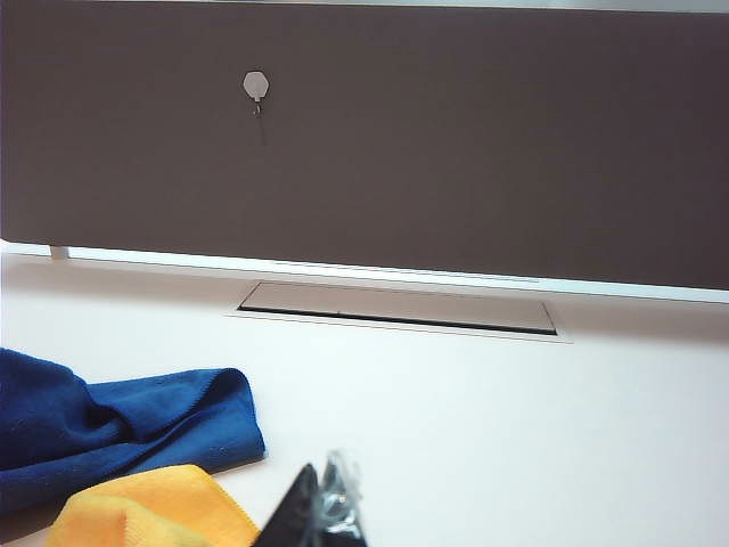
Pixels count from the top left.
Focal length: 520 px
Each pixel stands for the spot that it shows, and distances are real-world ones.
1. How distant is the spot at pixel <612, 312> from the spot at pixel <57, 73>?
Roughly 30.2 in.
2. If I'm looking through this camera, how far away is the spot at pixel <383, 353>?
Roughly 20.9 in.
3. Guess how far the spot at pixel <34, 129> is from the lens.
Roughly 27.4 in.
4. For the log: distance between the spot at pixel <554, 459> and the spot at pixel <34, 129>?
Roughly 29.2 in.
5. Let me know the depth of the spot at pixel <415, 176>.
Roughly 26.1 in.
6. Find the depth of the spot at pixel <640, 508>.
Roughly 13.6 in.
